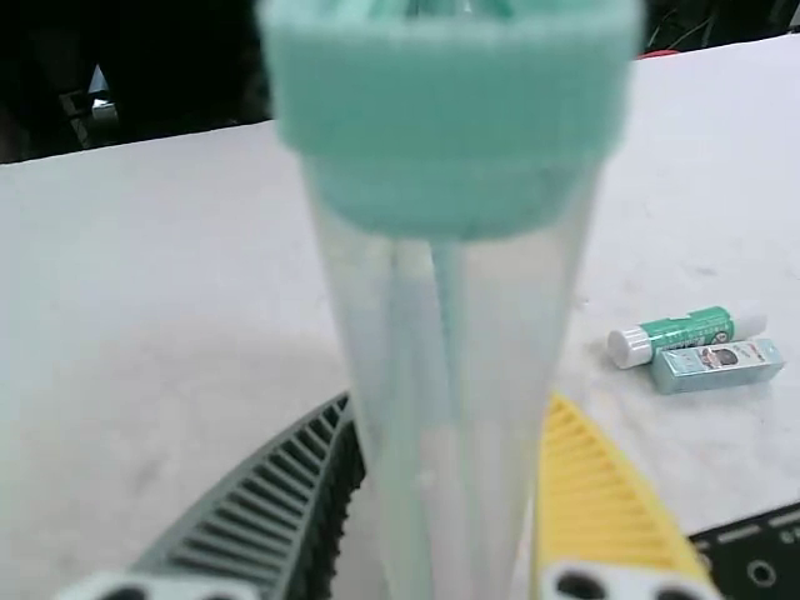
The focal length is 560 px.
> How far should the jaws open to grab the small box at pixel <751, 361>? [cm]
approximately 2.0 centimeters
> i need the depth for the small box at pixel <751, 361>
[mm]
approximately 272 millimeters
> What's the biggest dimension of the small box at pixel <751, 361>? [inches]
approximately 2.4 inches
